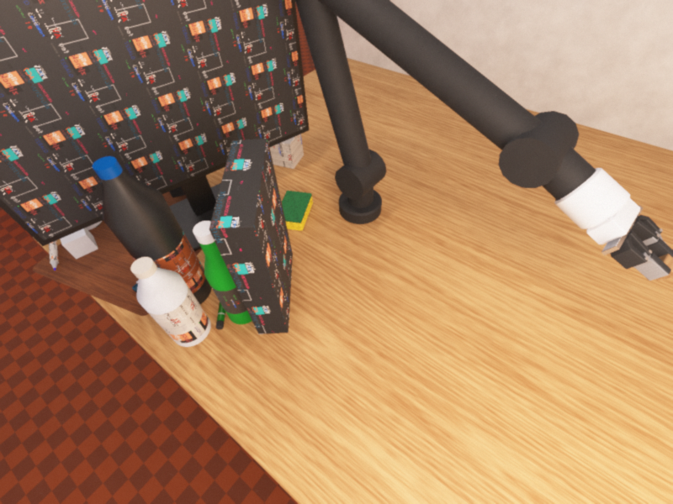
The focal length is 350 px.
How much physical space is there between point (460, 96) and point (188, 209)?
64.5cm

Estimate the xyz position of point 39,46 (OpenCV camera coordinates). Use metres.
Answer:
(-0.408, -0.283, 0.482)

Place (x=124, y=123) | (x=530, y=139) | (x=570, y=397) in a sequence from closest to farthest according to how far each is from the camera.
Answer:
(x=530, y=139)
(x=570, y=397)
(x=124, y=123)

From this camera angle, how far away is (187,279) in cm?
62.3

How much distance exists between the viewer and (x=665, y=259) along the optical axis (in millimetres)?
457

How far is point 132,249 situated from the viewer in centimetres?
53.5

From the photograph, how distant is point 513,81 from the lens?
41.64 inches

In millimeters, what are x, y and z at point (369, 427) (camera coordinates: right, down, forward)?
(51, 268, 535)

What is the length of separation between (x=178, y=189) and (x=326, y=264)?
43.5cm

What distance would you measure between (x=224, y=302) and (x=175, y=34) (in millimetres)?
445

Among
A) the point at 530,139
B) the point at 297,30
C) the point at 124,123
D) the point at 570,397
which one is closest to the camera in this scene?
the point at 530,139

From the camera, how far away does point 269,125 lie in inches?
30.69

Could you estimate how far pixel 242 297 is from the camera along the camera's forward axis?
21.29 inches

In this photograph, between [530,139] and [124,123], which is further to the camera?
[124,123]

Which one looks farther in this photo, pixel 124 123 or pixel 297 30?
pixel 297 30

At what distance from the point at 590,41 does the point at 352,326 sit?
94.3cm

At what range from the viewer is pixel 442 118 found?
1070 mm

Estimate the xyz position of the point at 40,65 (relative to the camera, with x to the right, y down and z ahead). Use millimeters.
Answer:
(-417, -263, 495)

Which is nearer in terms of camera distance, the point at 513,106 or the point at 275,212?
the point at 513,106

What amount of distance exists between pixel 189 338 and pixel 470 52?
1119 millimetres

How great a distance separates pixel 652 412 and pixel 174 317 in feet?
2.457

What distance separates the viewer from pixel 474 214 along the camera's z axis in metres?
0.809

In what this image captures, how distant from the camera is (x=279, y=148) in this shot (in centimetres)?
90.2
